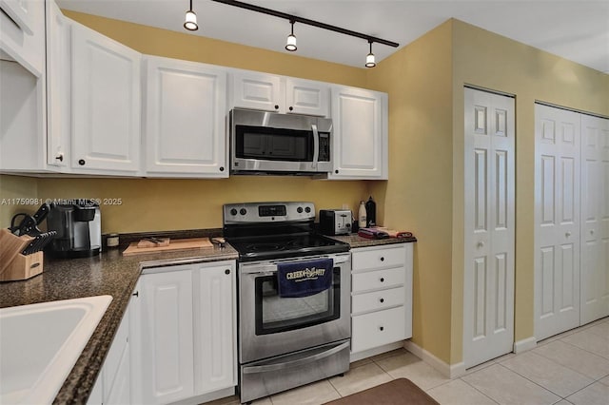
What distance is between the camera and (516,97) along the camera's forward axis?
2.35 m

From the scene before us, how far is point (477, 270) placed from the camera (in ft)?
7.26

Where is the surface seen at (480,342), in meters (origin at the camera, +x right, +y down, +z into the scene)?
(1.33, 1.06, 2.23)

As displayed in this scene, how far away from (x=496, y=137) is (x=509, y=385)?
1779 mm

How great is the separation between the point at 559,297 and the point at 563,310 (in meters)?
0.15

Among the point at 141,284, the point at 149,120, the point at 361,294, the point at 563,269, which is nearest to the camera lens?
the point at 141,284

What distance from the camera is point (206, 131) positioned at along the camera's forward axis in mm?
2053

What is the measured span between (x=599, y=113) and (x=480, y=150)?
1782 millimetres

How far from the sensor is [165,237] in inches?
88.3

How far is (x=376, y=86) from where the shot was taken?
9.42ft

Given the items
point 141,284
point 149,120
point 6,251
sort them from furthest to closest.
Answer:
point 149,120 > point 141,284 > point 6,251

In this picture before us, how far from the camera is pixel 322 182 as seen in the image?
9.25ft

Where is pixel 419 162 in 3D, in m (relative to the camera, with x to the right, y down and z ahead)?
(0.92, -0.33, 2.37)

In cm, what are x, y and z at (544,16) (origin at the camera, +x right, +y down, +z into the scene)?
(167, -129, 204)

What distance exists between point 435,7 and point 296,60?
1.18 metres

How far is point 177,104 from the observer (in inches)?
77.7

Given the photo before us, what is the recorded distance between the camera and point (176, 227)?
2.30 meters

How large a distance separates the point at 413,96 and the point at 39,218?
267 centimetres

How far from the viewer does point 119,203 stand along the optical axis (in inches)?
84.4

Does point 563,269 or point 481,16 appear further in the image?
point 563,269

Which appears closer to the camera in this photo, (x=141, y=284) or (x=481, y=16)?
(x=141, y=284)

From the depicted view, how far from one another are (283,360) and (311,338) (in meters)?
0.24

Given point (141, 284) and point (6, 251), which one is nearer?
point (6, 251)
